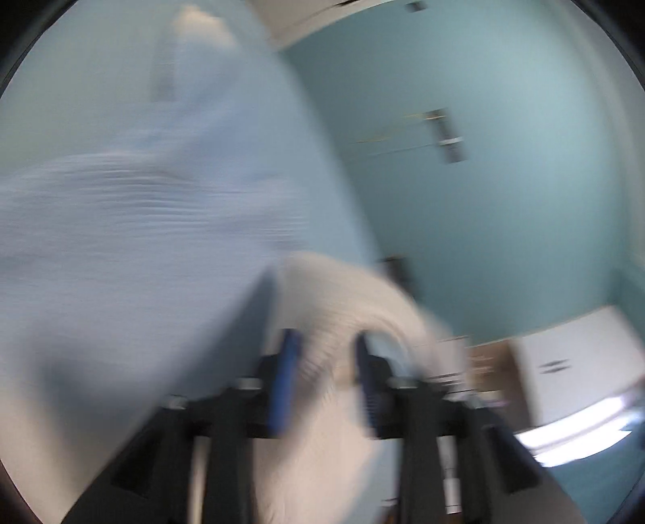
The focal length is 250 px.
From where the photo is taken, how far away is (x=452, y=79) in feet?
3.347

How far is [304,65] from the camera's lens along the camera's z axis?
127.5 centimetres

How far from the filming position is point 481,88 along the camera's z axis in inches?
38.30

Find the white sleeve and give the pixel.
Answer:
(335, 306)
